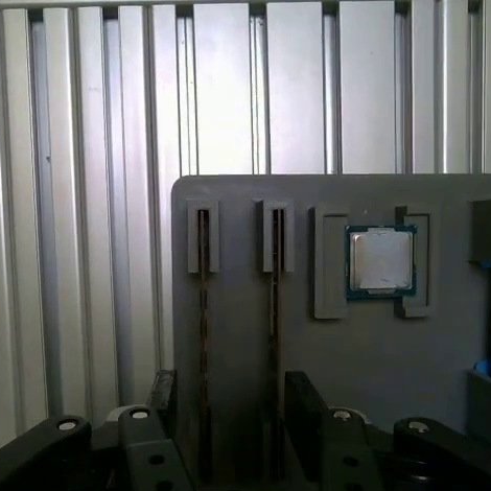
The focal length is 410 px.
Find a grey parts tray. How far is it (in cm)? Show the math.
Position in the image: (391, 359)
Endpoints: (174, 327), (490, 327)
Apparent size = 490 − 174 = 316 px
True size ≈ 17.1 cm
Depth = focal length × true size / apparent size = 410 × 17.1 / 316 = 22.2 cm
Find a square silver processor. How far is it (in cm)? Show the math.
Position in the image: (381, 263)
Endpoints: (381, 227), (381, 294)
Apparent size = 294 − 227 = 67 px
True size ≈ 3.4 cm
Depth = focal length × true size / apparent size = 410 × 3.4 / 67 = 20.8 cm
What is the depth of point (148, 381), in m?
0.228
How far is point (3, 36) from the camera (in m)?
0.219
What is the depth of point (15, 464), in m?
0.084
